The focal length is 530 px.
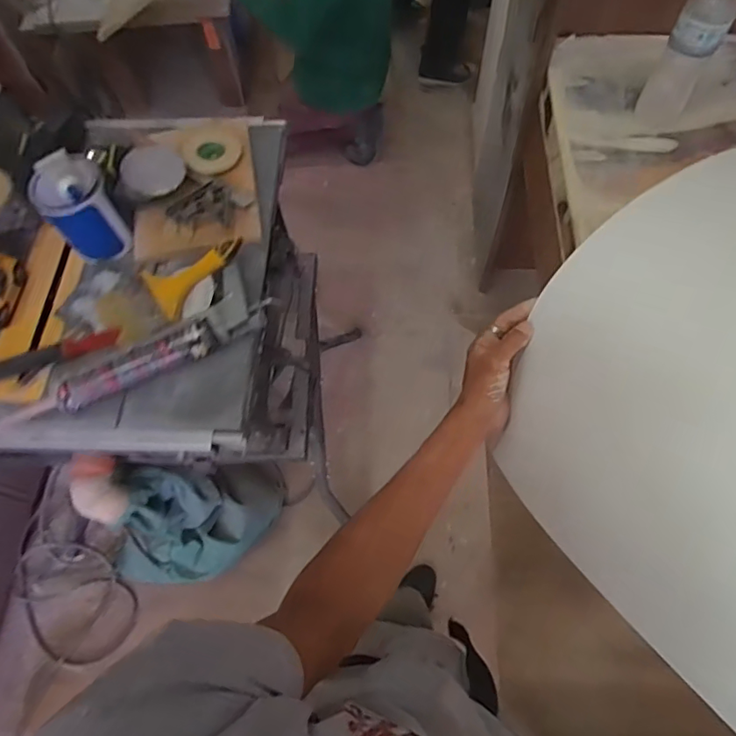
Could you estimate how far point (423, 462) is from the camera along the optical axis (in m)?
0.521

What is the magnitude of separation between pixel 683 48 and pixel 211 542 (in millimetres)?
1386

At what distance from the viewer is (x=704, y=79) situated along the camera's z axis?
100.7cm

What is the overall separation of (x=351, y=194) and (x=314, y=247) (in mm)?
384

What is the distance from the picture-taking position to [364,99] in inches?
73.61

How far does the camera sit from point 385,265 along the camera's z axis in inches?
71.20

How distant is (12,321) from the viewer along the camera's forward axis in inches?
30.56

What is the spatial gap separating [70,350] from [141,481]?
0.335 meters

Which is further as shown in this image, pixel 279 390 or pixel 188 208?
pixel 279 390

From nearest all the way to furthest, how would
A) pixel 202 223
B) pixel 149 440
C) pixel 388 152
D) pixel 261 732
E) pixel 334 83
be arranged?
pixel 261 732 < pixel 149 440 < pixel 202 223 < pixel 334 83 < pixel 388 152

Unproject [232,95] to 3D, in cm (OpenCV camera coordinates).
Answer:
(-54.9, -110.3, 213.4)

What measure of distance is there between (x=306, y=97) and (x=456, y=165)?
0.632 meters

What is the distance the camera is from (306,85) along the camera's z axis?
1.786 m

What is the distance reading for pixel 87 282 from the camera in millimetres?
779

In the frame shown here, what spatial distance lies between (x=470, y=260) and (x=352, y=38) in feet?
2.634

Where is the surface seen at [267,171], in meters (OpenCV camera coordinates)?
(-0.165, -0.324, 0.867)

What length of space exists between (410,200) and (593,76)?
1.029 meters

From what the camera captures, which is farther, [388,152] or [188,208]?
[388,152]

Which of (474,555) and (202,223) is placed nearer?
(202,223)

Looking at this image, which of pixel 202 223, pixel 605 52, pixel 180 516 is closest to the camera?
pixel 202 223

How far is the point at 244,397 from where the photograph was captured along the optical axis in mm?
710

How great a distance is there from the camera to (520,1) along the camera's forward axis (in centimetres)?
121.6

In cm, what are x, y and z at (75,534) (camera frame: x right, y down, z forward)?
(-80.5, 45.7, 144.9)
